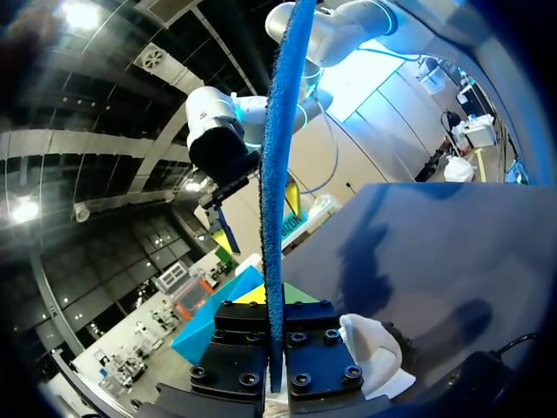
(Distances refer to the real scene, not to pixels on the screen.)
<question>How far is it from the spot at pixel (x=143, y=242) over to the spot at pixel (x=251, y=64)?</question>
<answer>8.62 metres</answer>
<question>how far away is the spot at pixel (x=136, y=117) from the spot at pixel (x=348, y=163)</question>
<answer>6.88 metres</answer>
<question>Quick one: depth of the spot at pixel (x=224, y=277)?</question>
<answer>7.80 metres</answer>
